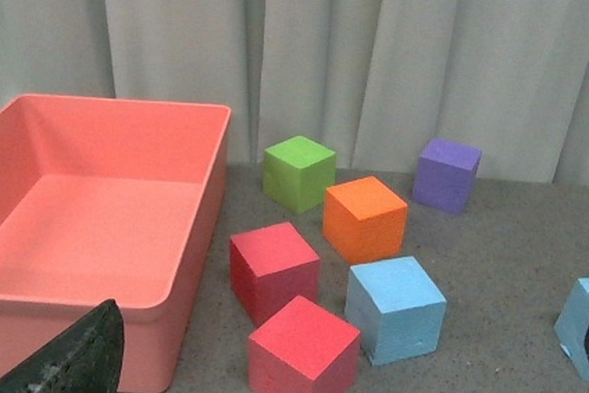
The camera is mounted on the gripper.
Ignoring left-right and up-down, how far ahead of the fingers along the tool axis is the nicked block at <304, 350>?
About 20.8cm.
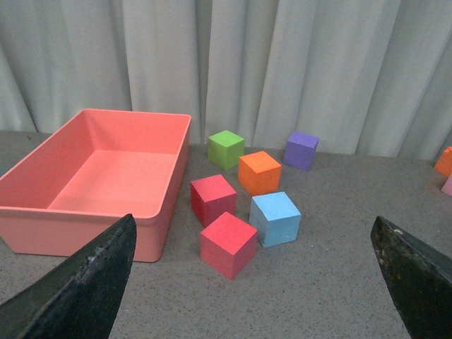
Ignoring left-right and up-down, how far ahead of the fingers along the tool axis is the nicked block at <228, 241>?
About 20.4cm.
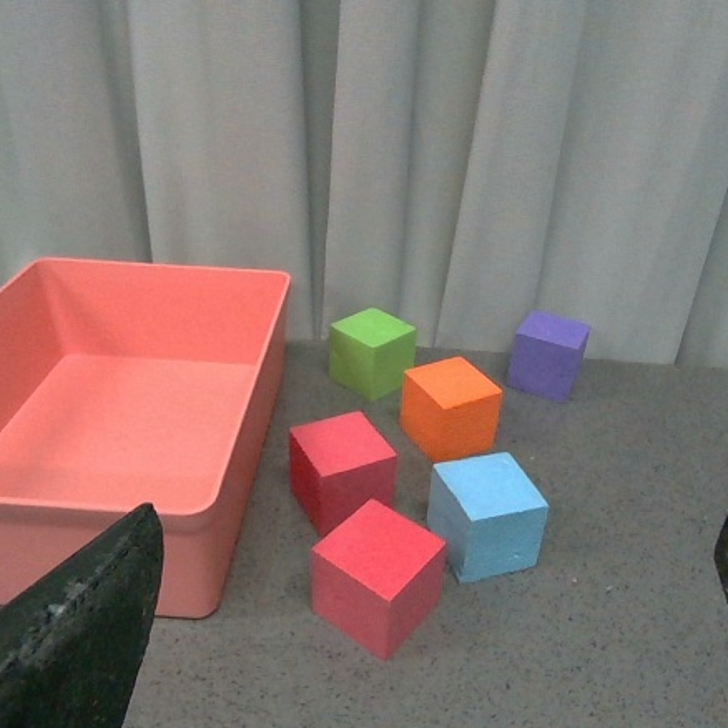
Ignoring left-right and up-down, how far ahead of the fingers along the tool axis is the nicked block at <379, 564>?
About 20.8cm.
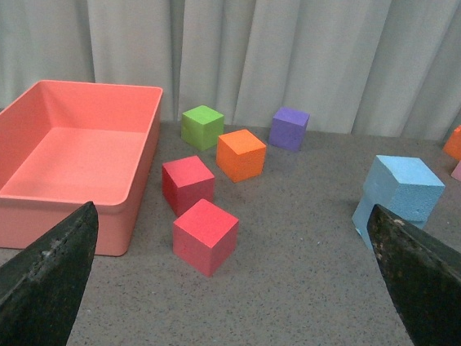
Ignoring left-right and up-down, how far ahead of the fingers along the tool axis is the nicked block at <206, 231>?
About 20.9cm.
